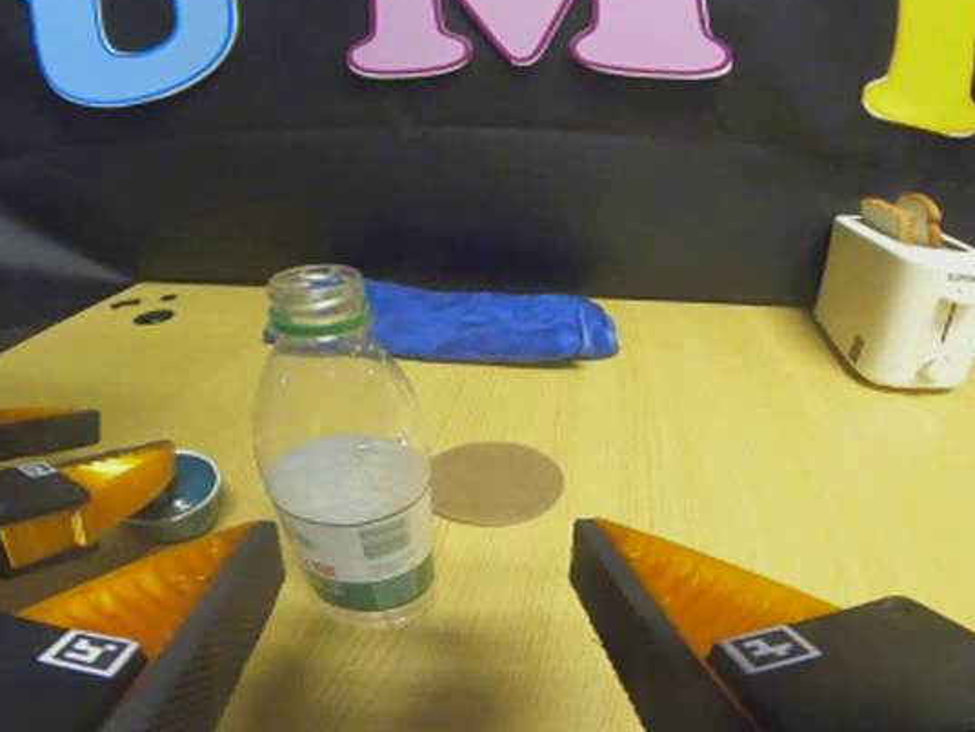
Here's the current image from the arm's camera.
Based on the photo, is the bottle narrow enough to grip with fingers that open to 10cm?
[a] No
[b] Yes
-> b
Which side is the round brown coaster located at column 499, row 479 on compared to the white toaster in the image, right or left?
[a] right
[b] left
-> b
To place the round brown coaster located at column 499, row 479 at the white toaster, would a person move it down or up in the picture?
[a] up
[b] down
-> a
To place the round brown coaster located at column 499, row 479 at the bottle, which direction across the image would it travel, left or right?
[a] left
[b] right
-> a
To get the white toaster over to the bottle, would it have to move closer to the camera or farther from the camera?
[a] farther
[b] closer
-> b
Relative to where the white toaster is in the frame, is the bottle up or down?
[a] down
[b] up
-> a
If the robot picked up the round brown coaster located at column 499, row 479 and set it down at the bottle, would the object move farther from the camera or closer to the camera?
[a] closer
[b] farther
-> a
